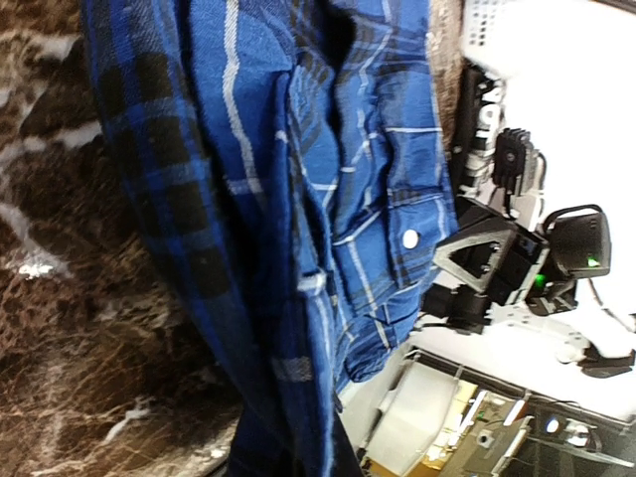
Query: How far does the camera sit from pixel x=122, y=230?
A. 2 inches B. 6 inches C. 1 inch D. 4 inches
Result: D.
Query: Is pixel x=199, y=46 nearer to the camera than pixel x=444, y=373, or the other way round?
A. pixel x=444, y=373 B. pixel x=199, y=46
Result: B.
Query: For this image, determine the depth of pixel x=288, y=256.
A. 32 inches B. 15 inches C. 4 inches D. 7 inches
Result: C.
Query: Depth reading at pixel x=550, y=361?
A. 59 inches B. 26 inches C. 39 inches
Result: B.
Query: What's the depth of pixel x=292, y=409 in this frame?
A. 6 inches B. 9 inches C. 3 inches
Result: C.
Query: So how far away from us is pixel x=253, y=40 in this picture?
A. 1 inch B. 2 inches C. 4 inches
Result: C.
